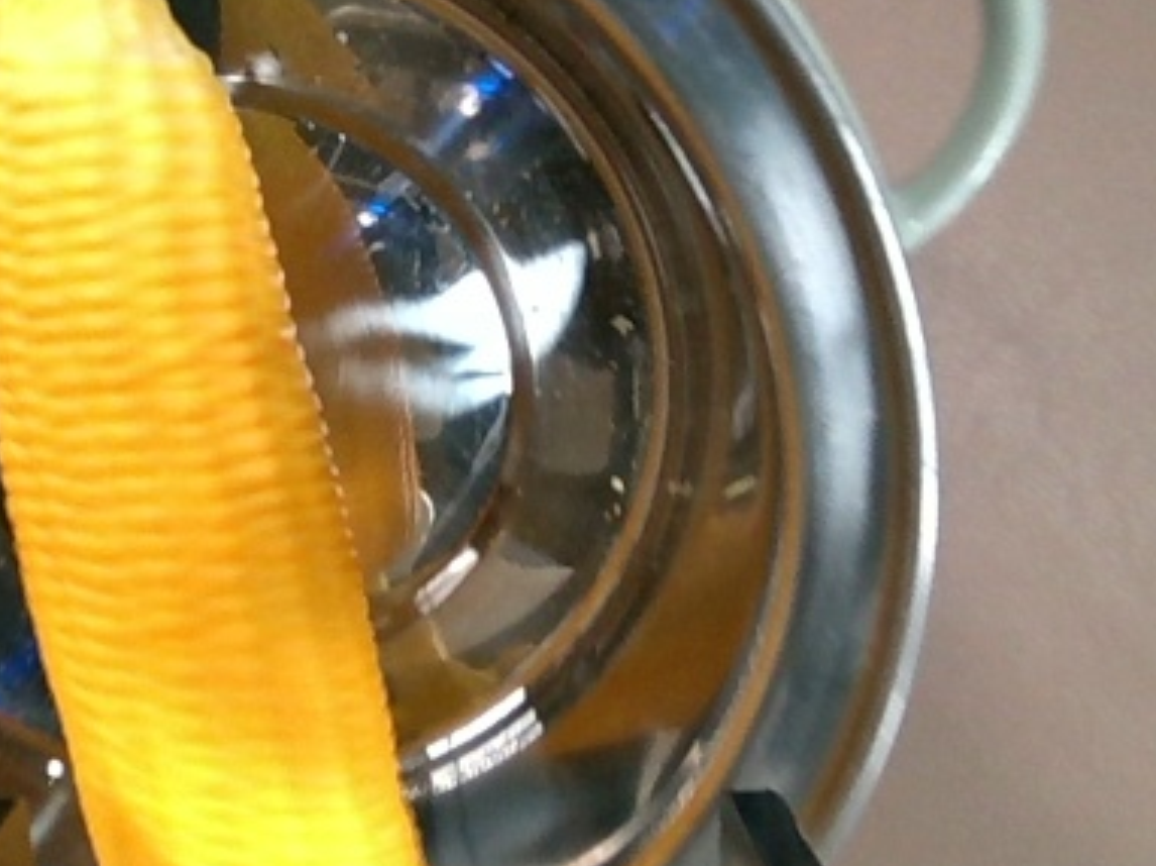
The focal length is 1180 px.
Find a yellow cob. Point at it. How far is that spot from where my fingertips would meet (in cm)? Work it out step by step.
Where the fingertips would meet: at (381, 810), depth ≈ 16.4 cm
Yellow cob: at (186, 531), depth ≈ 18.4 cm
Forward = object depth - fingertip depth = 18.4 - 16.4 = 2.0 cm
Right of the fingertips ≈ -3.2 cm
Down from the fingertips ≈ -3.7 cm
Straight-line distance = √(forward² + right² + down²) = √(2.0² + (-3.2)² + (-3.7)²) = 5.3 cm
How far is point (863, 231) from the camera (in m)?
0.163
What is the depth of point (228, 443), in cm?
18.3
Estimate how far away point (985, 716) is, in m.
0.316
